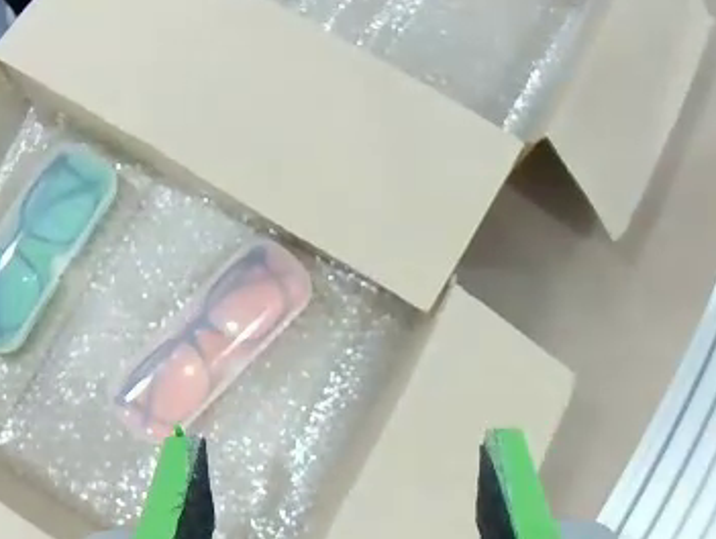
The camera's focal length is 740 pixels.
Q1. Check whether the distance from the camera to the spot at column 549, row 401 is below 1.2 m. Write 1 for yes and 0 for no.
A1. 1

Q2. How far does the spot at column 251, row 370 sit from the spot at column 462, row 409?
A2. ~15.1 cm

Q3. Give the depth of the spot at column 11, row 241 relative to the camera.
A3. ~51.9 cm

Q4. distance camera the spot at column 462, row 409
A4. ~47.2 cm

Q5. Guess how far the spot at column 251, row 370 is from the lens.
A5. ~51.8 cm

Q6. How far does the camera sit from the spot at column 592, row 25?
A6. ~52.4 cm

